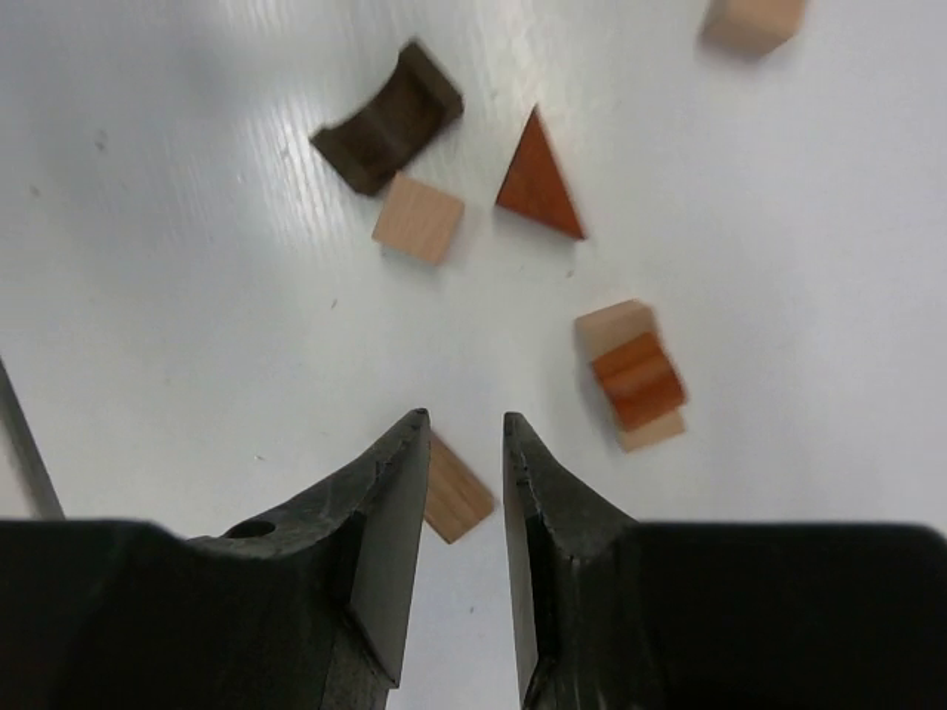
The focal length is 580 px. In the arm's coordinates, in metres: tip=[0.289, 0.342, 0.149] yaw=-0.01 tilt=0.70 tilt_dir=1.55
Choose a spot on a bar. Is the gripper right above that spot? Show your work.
Bar: at (456, 499)
Where the gripper would land: (474, 341)
Gap right in the picture ≈ -0.008 m
Gap up in the picture ≈ -0.076 m
Picture right, in the arm's axes = (cos(yaw), sin(yaw)) = (cos(-0.01), sin(-0.01)) = (1.000, -0.010)
Picture up, in the arm's axes = (-sin(yaw), cos(yaw)) = (0.010, 1.000)
Move = gap right × picture right + gap up × picture up = -0.008 × (1.000, -0.010) + (-0.076) × (0.010, 1.000) = (-0.009, -0.076) m
Goal = tip + move = (0.289, 0.342) + (-0.009, -0.076) = (0.280, 0.266) m
Length of the move = √((-0.009)² + (-0.076)²) = 0.077 m
Lined up (within 0.02 m)? 0.077 ≥ 0.02, so no
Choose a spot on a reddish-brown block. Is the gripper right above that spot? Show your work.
Reddish-brown block: at (637, 377)
Where the gripper would land: (474, 341)
Gap right in the picture ≈ 0.069 m
Gap up in the picture ≈ -0.009 m
Picture right, in the arm's axes = (cos(yaw), sin(yaw)) = (cos(-0.01), sin(-0.01)) = (1.000, -0.010)
Picture up, in the arm's axes = (-sin(yaw), cos(yaw)) = (0.010, 1.000)
Move = gap right × picture right + gap up × picture up = 0.069 × (1.000, -0.010) + (-0.009) × (0.010, 1.000) = (0.069, -0.010) m
Goal = tip + move = (0.289, 0.342) + (0.069, -0.010) = (0.358, 0.332) m
Length of the move = √(0.069² + (-0.010)²) = 0.070 m
Lined up (within 0.02 m)? 0.070 ≥ 0.02, so no
